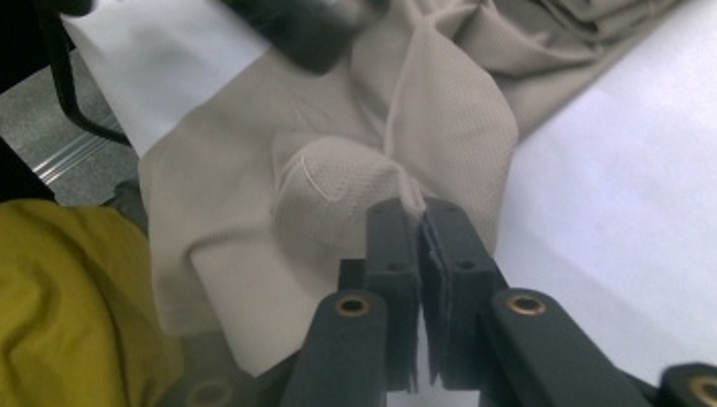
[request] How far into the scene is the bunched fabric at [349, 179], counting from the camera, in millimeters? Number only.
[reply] 116
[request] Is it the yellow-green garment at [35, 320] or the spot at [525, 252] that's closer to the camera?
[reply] spot at [525, 252]
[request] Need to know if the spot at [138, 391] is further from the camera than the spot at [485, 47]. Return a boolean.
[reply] true
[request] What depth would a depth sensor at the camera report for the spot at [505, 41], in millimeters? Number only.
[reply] 149
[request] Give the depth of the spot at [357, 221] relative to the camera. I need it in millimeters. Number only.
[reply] 114
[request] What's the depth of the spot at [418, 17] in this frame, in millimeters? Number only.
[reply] 147
